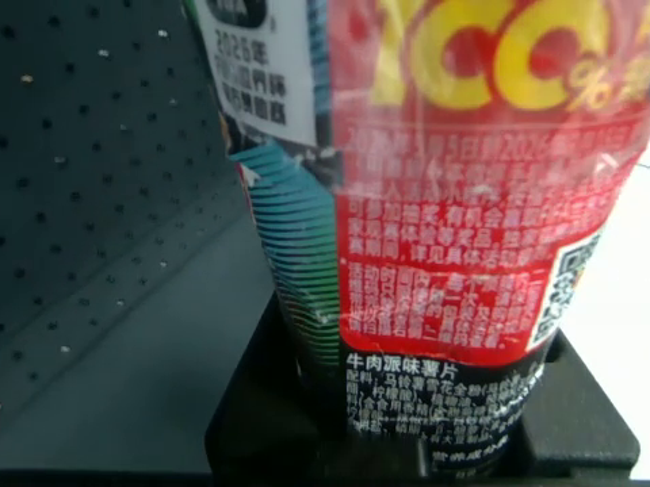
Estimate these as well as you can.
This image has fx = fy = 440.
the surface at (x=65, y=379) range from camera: 12.6 inches
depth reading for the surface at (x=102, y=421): 11.8 inches
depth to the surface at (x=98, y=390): 12.5 inches
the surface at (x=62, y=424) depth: 11.7 inches
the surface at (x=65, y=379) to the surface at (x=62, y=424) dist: 1.3 inches
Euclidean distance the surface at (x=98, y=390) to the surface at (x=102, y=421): 1.0 inches
